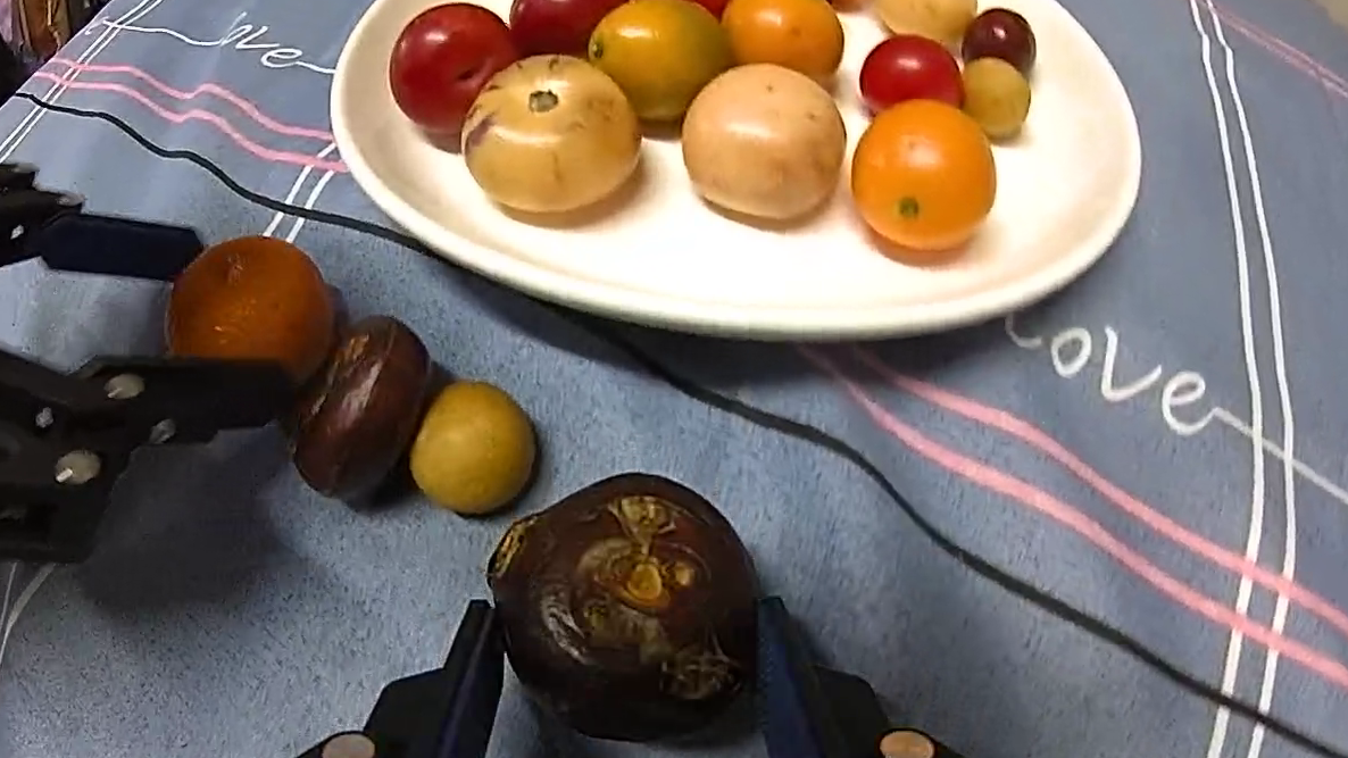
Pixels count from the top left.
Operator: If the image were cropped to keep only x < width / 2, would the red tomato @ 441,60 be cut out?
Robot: No.
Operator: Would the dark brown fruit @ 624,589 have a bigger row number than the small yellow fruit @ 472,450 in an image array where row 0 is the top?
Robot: Yes.
